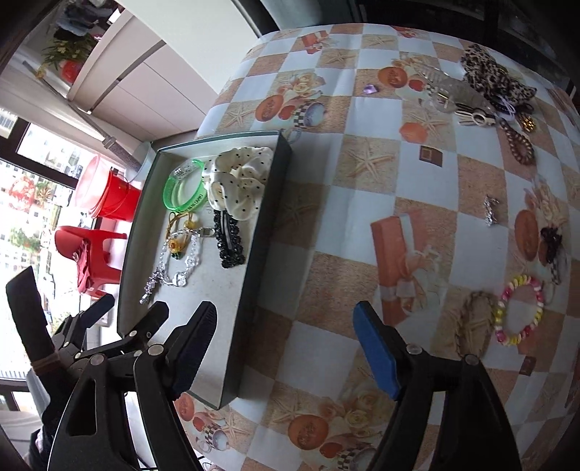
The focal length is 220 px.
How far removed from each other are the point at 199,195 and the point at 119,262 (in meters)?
1.505

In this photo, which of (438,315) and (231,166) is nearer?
(438,315)

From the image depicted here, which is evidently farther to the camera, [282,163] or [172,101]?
[172,101]

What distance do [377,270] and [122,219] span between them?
160.3 cm

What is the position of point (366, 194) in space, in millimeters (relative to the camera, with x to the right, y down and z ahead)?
(77, -50, 195)

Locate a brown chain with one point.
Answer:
(518,143)

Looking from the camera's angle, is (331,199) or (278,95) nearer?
(331,199)

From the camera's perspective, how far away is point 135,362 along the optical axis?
0.206ft

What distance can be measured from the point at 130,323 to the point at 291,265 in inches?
10.62

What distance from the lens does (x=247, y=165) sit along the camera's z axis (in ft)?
0.687

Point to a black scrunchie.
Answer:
[551,239]

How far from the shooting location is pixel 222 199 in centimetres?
19.5

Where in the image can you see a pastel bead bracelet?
(520,310)

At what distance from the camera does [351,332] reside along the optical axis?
17.7 centimetres

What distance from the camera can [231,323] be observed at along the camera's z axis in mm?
218

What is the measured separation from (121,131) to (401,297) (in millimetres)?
1813

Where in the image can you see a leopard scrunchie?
(486, 80)

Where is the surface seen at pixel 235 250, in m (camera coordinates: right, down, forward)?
(-0.050, 0.003, 0.225)

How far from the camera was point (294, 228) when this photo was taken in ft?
0.708

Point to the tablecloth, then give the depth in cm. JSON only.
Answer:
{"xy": [363, 181], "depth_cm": 19.8}

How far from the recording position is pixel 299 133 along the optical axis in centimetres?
23.5

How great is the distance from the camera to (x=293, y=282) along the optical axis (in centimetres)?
20.6
